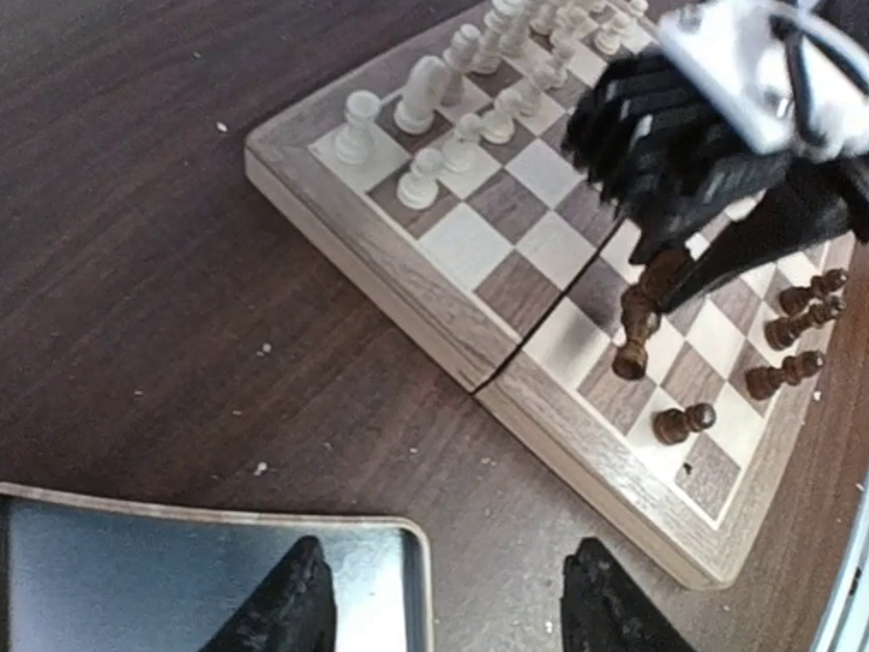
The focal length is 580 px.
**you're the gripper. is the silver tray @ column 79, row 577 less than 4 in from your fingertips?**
no

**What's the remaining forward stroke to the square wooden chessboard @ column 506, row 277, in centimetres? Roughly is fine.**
15

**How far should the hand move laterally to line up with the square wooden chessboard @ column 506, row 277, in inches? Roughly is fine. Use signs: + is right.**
+1

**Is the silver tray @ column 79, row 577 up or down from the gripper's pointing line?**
down

